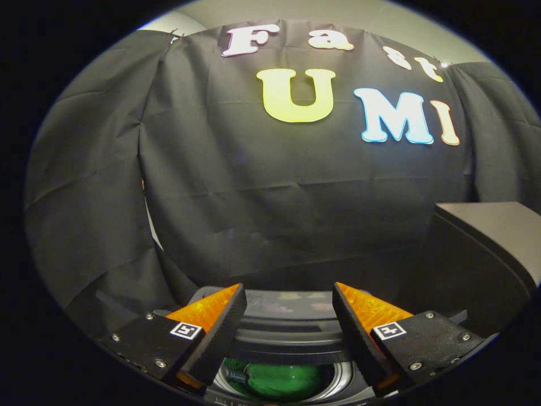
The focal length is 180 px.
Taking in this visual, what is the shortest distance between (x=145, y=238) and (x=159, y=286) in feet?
0.677

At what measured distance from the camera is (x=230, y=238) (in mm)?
587

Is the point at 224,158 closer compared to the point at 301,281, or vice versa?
the point at 224,158

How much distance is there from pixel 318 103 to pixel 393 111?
0.990ft

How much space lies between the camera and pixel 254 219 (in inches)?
23.57

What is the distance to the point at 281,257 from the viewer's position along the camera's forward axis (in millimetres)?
629

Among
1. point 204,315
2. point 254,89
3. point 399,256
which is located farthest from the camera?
point 399,256

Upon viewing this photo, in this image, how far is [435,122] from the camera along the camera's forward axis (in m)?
0.480

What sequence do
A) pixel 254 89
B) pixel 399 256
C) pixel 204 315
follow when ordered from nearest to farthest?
pixel 204 315
pixel 254 89
pixel 399 256

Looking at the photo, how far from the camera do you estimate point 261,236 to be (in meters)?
0.613

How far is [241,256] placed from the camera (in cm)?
60.2

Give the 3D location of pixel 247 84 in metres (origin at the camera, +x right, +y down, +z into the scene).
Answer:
(-0.094, -0.464, 0.507)

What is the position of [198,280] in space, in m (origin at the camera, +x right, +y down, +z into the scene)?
(-0.274, 0.317, 0.583)

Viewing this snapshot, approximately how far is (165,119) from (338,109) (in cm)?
58.2

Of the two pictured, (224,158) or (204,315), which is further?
(224,158)

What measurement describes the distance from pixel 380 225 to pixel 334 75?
69.0 centimetres

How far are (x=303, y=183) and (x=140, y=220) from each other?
0.560 meters

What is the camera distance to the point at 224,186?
565mm

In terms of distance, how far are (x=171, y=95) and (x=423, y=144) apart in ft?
3.151

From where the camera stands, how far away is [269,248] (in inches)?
24.41

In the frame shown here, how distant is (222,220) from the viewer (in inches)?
22.73

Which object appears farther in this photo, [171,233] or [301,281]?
[301,281]

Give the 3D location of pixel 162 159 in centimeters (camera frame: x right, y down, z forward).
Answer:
(-34.5, -15.6, 49.4)
